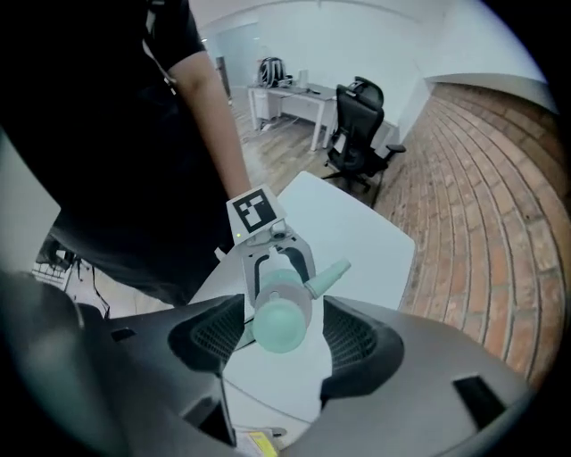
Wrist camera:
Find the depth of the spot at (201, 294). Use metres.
Around 0.36 meters
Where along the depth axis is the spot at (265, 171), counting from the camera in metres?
Around 1.62 meters
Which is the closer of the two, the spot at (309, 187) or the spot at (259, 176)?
The spot at (309, 187)
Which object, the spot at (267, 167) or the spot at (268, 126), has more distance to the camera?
The spot at (268, 126)
